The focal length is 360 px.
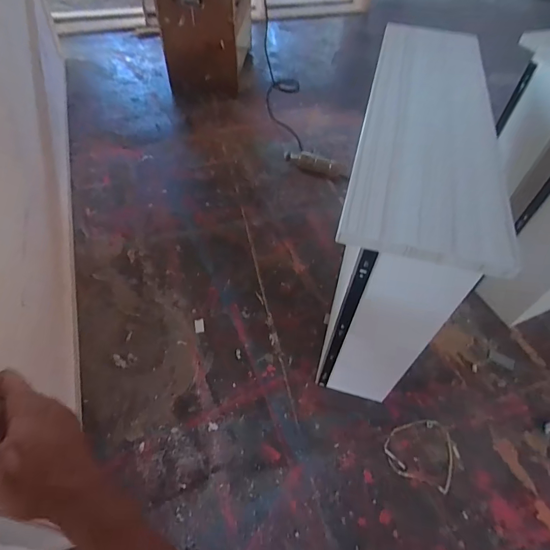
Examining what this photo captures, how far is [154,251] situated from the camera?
1.046 metres

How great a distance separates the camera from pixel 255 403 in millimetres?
771

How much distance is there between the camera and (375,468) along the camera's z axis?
0.702 m

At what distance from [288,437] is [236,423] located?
10.9cm

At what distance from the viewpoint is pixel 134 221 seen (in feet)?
3.698

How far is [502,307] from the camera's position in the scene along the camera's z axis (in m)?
0.896

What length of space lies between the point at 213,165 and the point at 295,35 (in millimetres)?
1307

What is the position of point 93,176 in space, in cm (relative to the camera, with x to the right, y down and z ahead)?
(-63.5, -34.4, 127.6)

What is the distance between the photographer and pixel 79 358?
0.826 meters

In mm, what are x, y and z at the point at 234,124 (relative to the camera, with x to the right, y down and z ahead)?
(-164, -611, 1482)

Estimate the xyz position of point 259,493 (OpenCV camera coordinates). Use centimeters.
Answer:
(-2.9, 40.2, 67.1)

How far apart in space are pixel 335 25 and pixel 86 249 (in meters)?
2.121

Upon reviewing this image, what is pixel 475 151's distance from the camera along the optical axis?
49.7 centimetres

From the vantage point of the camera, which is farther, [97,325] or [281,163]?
[281,163]

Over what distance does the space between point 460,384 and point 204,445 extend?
561 mm

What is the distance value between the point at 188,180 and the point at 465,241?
1.044m

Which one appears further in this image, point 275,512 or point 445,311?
point 275,512

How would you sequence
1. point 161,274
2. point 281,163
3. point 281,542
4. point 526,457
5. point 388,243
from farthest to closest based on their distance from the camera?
point 281,163
point 161,274
point 526,457
point 281,542
point 388,243

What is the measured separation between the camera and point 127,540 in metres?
0.325

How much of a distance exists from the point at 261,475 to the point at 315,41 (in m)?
2.207

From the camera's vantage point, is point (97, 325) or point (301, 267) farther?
point (301, 267)

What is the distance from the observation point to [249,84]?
1.682 meters

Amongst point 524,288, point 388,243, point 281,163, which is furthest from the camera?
point 281,163
